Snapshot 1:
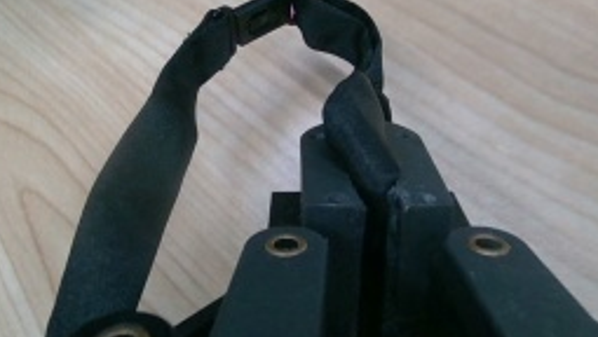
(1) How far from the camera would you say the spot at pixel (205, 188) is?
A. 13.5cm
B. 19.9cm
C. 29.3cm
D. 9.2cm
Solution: A
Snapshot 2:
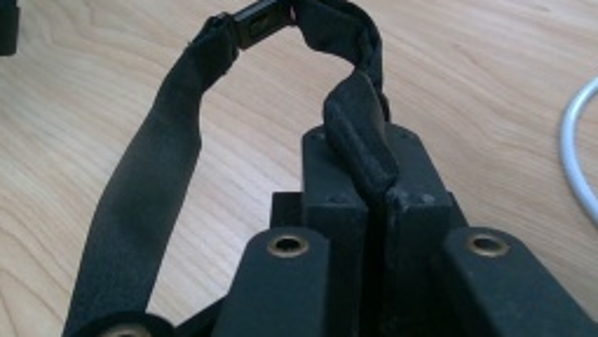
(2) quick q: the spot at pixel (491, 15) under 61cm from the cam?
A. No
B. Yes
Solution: B
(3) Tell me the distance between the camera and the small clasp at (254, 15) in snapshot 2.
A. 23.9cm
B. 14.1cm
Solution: B
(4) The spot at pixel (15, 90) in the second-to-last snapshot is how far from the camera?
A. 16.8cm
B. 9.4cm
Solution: A
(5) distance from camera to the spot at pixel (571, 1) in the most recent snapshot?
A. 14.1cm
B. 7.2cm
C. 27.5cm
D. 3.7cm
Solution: C
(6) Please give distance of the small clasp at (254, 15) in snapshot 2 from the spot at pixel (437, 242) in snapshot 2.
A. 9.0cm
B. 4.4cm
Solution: A
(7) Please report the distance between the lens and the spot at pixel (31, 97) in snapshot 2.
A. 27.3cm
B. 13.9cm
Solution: A
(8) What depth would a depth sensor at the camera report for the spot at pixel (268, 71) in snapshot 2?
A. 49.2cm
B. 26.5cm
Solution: B
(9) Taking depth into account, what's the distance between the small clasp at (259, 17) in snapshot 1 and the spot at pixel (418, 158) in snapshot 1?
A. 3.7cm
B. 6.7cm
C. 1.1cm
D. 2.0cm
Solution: B
